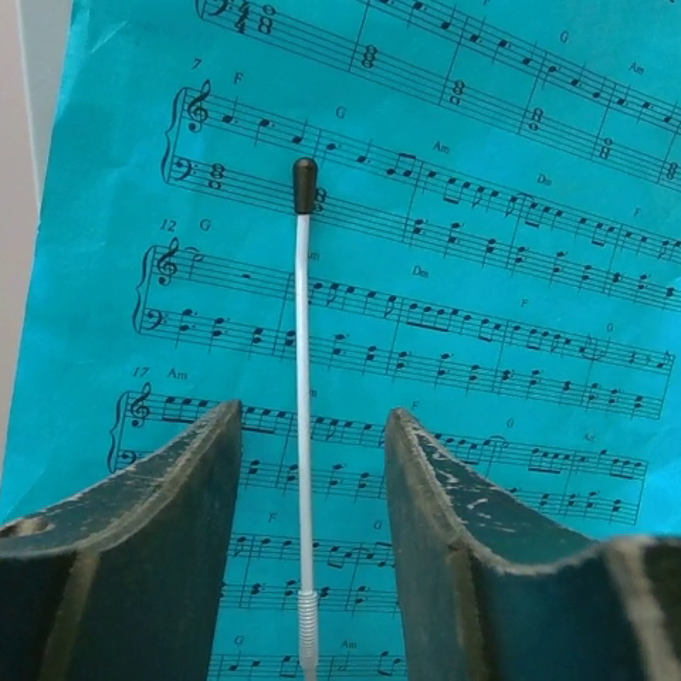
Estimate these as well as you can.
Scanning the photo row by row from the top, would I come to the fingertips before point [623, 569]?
Yes.

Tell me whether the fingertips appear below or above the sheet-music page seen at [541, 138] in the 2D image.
Below.

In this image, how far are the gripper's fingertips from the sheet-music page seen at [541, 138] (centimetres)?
About 9.8 centimetres.

